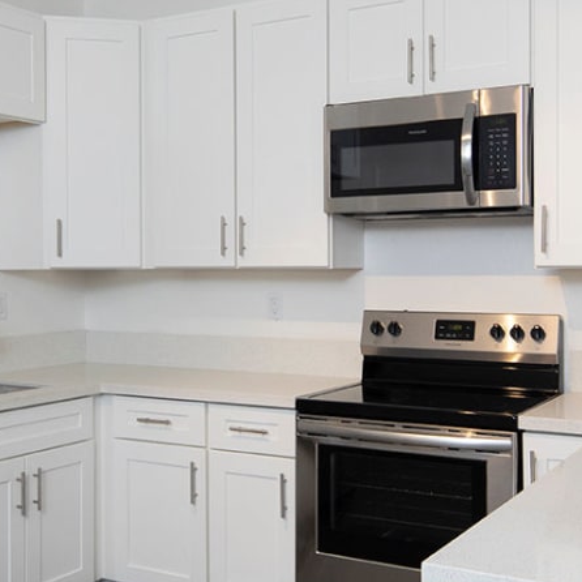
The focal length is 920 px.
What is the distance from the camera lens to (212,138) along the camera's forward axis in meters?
3.55

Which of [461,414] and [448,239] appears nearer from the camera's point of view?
[461,414]

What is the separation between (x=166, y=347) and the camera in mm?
4112

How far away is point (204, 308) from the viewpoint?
4022 mm

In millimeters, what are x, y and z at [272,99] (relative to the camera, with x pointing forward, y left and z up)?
(3422, 73, 712)

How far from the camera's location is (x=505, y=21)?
118 inches

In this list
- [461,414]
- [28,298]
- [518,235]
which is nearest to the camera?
[461,414]

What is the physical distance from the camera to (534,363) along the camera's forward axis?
3.22 meters

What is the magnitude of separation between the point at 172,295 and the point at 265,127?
1.03m

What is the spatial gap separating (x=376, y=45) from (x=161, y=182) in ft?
3.37

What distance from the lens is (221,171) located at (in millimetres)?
3535

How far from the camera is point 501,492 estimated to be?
2734mm

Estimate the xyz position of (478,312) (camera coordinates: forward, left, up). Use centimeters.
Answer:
(338, -68, -8)

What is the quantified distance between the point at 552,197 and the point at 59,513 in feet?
6.76

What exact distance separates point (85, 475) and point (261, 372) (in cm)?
83

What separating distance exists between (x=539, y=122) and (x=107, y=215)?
172 cm

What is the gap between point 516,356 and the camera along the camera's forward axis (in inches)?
128

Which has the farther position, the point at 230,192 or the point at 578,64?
the point at 230,192

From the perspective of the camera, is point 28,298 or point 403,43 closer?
point 403,43

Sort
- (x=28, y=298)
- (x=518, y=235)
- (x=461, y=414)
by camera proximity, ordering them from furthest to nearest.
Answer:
(x=28, y=298) > (x=518, y=235) > (x=461, y=414)

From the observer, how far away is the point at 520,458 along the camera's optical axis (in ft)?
8.94

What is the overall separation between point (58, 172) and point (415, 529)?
78.6 inches

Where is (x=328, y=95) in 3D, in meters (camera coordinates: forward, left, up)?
(3.31, -0.13, 0.70)
